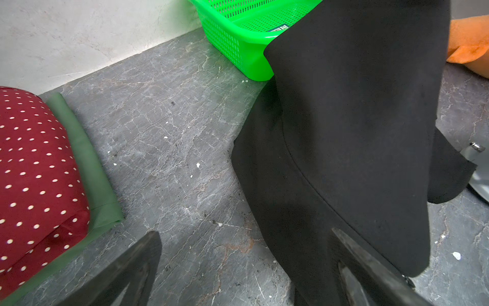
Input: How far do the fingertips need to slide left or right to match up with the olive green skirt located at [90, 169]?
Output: I need to move sideways to line up with the olive green skirt located at [90, 169], and the move is 0.191 m to the left.
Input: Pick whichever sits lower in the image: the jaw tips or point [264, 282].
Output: Point [264, 282] is lower in the image.
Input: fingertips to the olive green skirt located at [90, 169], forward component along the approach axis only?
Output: For the fingertips to be even with the olive green skirt located at [90, 169], the arm must advance 0.115 m.
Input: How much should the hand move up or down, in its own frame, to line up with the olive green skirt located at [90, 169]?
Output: The TCP, moving up or down in the gripper frame to center on the olive green skirt located at [90, 169], needs to go 0.032 m down.
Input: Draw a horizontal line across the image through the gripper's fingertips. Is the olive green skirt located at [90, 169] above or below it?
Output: In the image, the olive green skirt located at [90, 169] is above the gripper's fingertips.
